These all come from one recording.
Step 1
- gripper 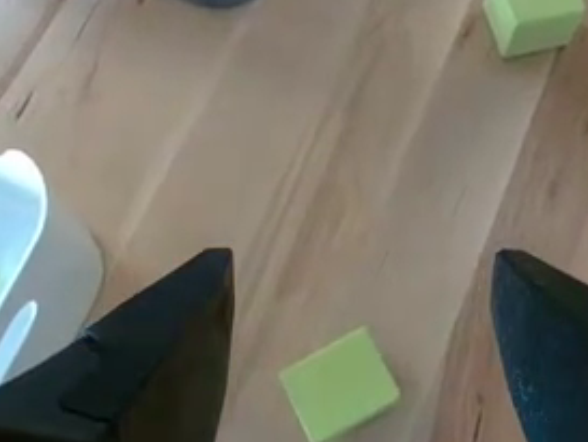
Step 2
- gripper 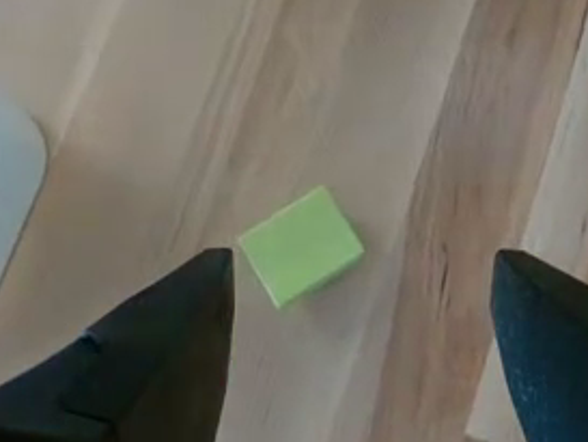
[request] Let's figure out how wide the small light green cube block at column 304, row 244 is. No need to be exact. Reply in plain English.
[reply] Measured across, the small light green cube block at column 304, row 244 comes to 4 cm.
